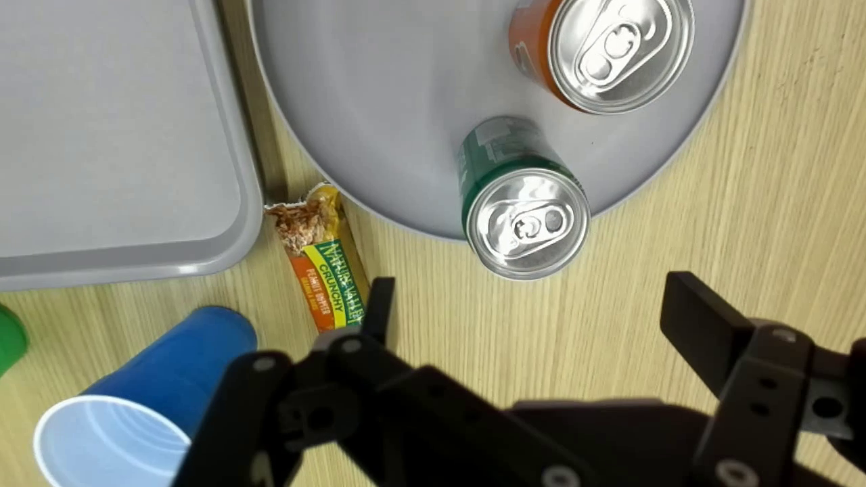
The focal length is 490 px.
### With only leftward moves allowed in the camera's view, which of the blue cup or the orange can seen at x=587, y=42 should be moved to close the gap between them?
the orange can

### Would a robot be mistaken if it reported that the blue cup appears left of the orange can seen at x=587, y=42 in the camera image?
no

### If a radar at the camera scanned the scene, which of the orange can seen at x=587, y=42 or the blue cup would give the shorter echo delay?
the orange can

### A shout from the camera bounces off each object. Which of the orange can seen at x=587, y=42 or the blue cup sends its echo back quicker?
the orange can

